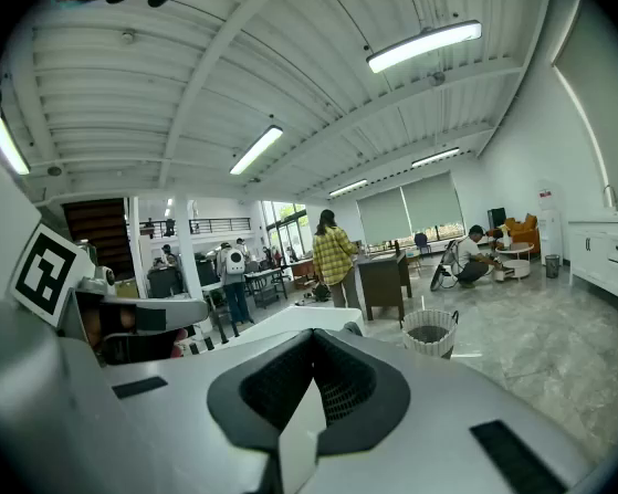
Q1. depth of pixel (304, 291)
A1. Around 4.28 meters

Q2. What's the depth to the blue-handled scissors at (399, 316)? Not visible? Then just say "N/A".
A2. N/A

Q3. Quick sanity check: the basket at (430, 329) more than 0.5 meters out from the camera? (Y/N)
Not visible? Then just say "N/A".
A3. Y

